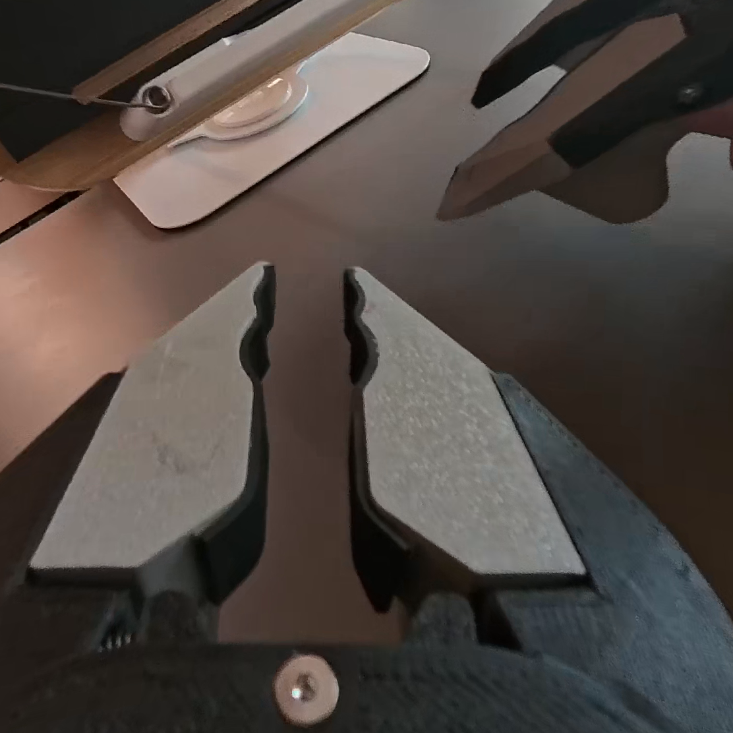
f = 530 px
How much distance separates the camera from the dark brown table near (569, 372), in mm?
198 millimetres.
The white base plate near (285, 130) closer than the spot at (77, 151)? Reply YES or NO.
NO.
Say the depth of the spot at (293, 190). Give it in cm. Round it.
31 centimetres.
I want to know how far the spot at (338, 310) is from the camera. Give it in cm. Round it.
24 centimetres.
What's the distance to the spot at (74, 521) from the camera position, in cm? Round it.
7 centimetres.
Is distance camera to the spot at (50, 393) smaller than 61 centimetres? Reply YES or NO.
YES.
